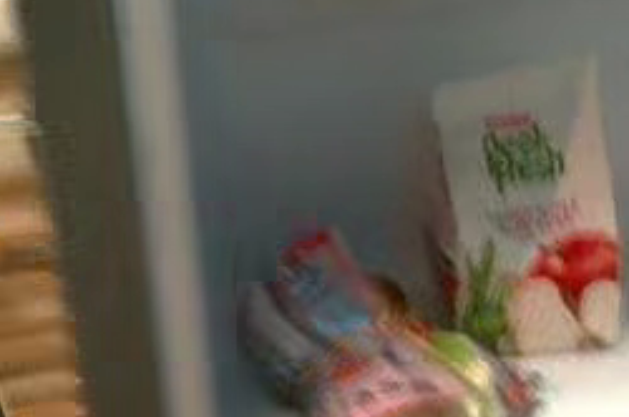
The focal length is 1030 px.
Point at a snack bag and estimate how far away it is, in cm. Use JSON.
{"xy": [529, 247], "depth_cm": 41.5}
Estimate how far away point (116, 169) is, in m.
0.251
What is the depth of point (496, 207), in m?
0.416
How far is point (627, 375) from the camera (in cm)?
41.8
